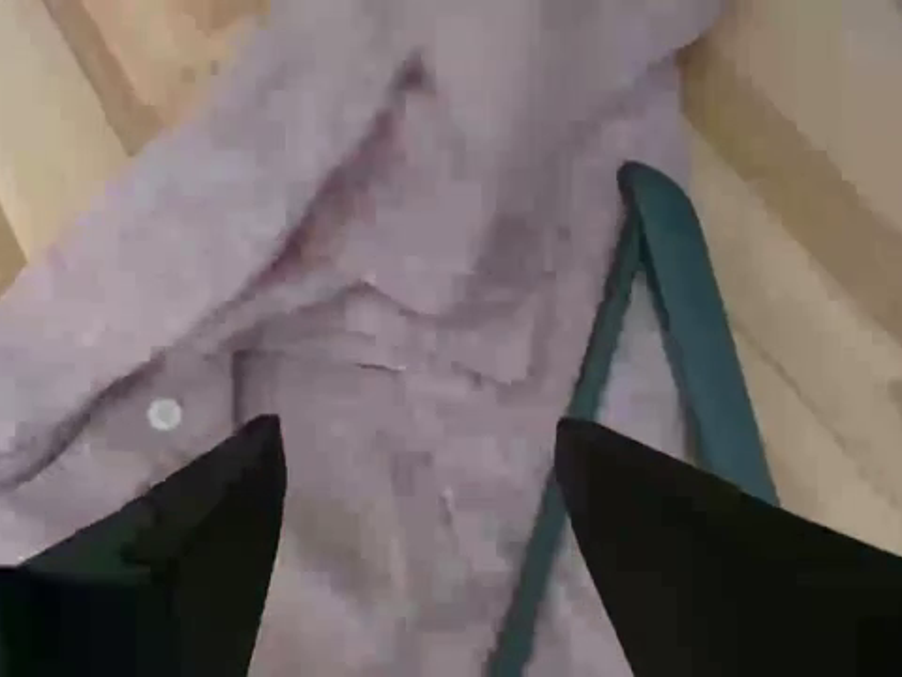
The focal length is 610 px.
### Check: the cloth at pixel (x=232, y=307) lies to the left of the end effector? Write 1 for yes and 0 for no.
1

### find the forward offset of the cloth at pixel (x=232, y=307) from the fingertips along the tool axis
11cm

